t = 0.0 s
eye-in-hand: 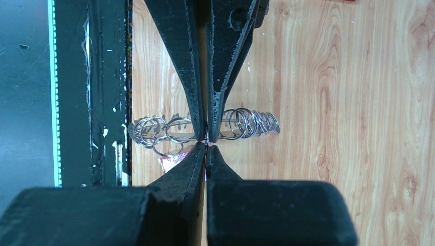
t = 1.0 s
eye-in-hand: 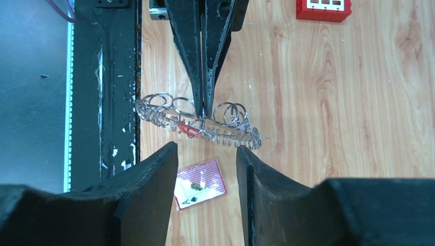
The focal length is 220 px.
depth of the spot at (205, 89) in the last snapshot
16.1 cm

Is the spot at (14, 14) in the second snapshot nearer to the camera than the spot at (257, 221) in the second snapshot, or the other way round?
the spot at (257, 221) in the second snapshot

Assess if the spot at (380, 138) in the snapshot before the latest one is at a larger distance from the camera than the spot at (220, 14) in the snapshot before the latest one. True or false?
true

